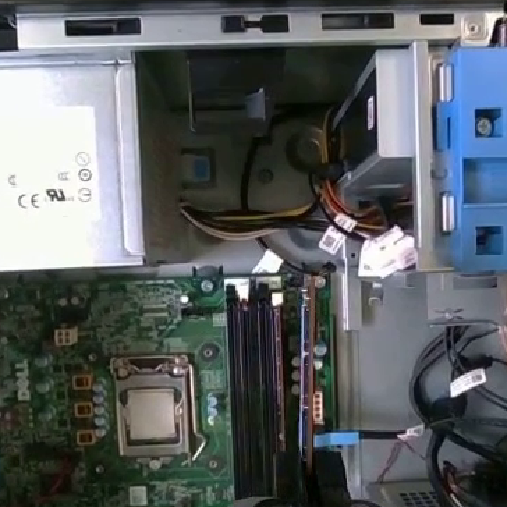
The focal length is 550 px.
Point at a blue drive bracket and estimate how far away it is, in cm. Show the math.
Position in the image: (500, 121)
Edge pixels: (497, 48), (500, 270)
Apparent size = sqrt((500 - 497)^2 + (270 - 48)^2) = 222 px
True size: about 8.1 cm
Depth = focal length * true size / apparent size = 550 * 8.1 / 222 = 20.1 cm
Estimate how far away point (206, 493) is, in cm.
36.7
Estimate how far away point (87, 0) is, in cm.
19.3
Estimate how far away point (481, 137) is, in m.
0.20
